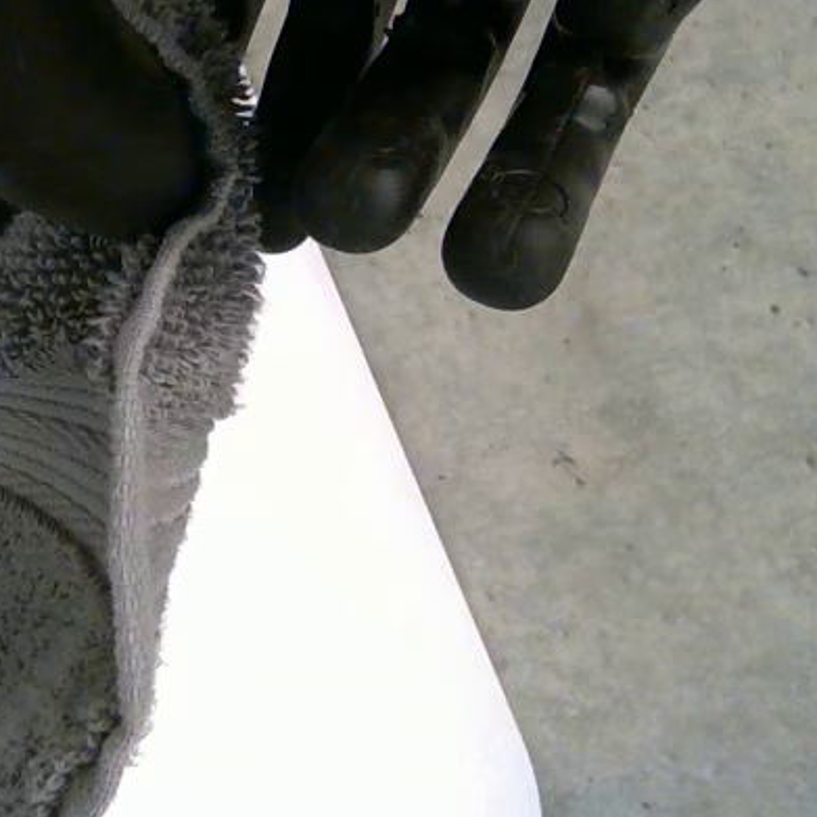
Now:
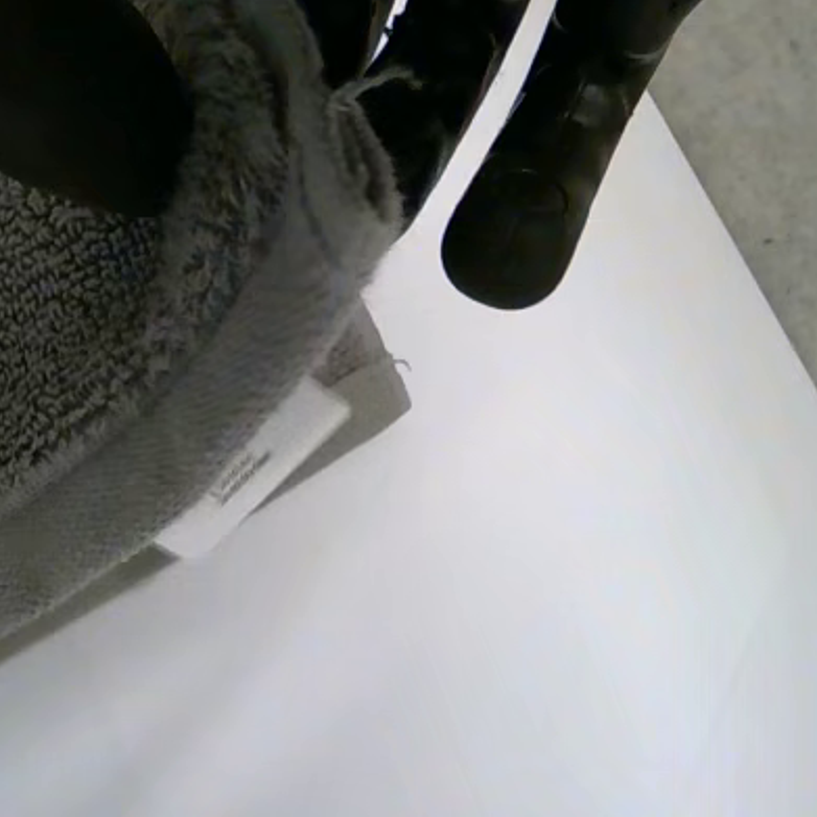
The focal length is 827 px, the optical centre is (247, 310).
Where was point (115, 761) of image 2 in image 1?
out of view
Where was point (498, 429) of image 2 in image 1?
[190, 766]
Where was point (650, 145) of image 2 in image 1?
[352, 386]
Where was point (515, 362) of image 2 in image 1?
[213, 676]
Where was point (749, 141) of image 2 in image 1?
[431, 387]
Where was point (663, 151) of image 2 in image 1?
[362, 391]
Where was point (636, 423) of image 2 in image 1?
[321, 708]
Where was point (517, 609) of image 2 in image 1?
out of view
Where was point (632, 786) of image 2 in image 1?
out of view
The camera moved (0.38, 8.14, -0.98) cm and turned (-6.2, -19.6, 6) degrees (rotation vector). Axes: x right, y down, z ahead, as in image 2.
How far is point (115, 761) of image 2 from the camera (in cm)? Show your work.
Same point in image 1: out of view, so can't triangulate
Depth ~ 17.2 cm
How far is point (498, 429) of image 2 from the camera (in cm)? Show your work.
Same point in image 1: (190, 766)
Lens distortion: small
With the camera's turn undone = (190, 766) rotated by (6.2, 19.6, -6) degrees = (518, 661)
Disparity in y = 661 - 429 = 232 px
Pixels from centre = 661 - 310 = 351 px
Depth = (focal length * move down - pixels from centre * move ahead) / disparity = (827 * 8.14 - 351 * (-0.98)) / 232 = (6731.78 - (-343.98)) / 232 = 7075.76 / 232 = 30.5 cm
